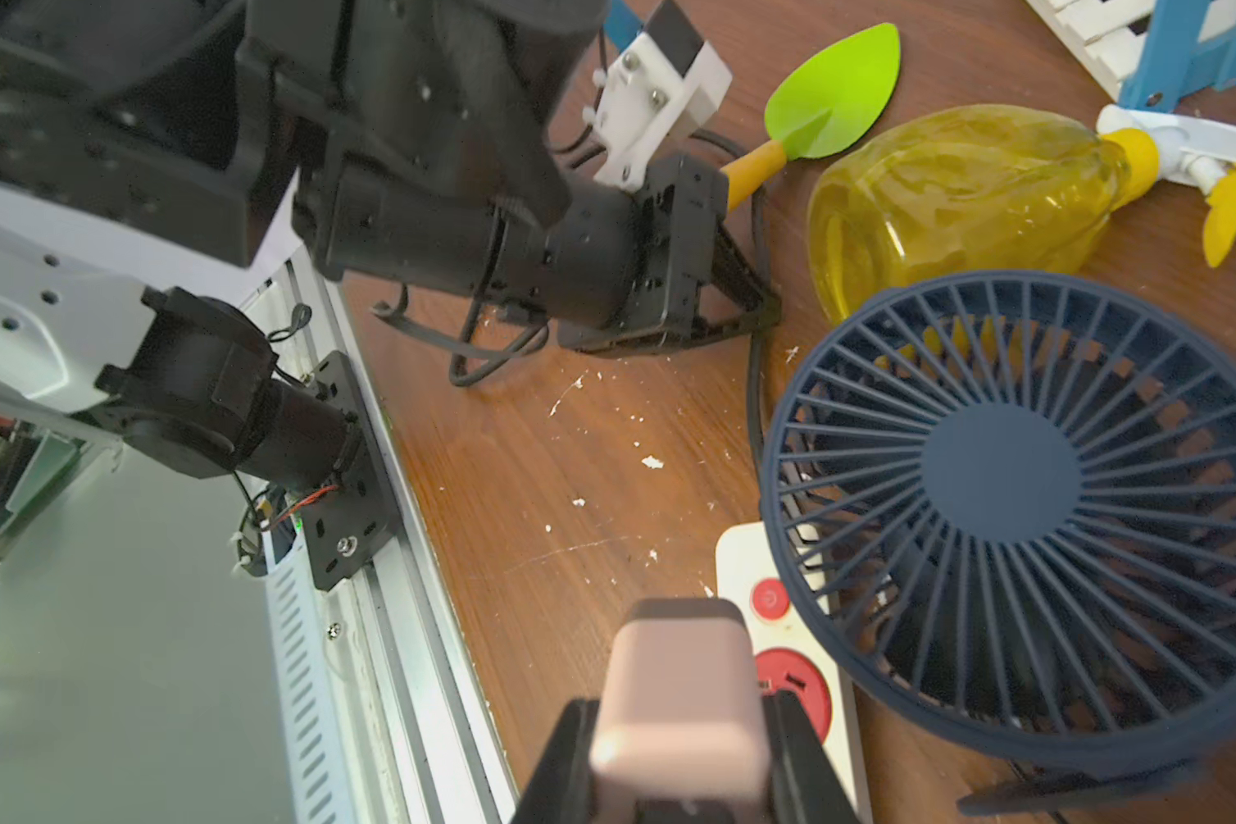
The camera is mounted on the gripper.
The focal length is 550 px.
<question>Reading this image like a line of Arabic text, which would you reach first, the pale pink plug or the dark blue desk fan?</question>
<answer>the dark blue desk fan</answer>
<question>When the dark blue desk fan is dragged toward the photo's centre, which side of it leads, right or left?</question>
<answer>left</answer>
<question>In a depth map coloured red for near and blue for far, would the pale pink plug be redder than the dark blue desk fan?</question>
<answer>yes</answer>
<question>Suppose a depth sensor read the pale pink plug as exactly as far away as the dark blue desk fan, and the reading for the dark blue desk fan was accurate. Was the reading for the pale pink plug too low or too high?</question>
<answer>too high</answer>
<question>Treating the picture as a map oriented with south at the top, which is further south: the dark blue desk fan or the pale pink plug?</question>
<answer>the dark blue desk fan</answer>
<question>With y measured upward from the image's bottom edge, is the y of the dark blue desk fan less than the y of the pale pink plug?</question>
<answer>no</answer>
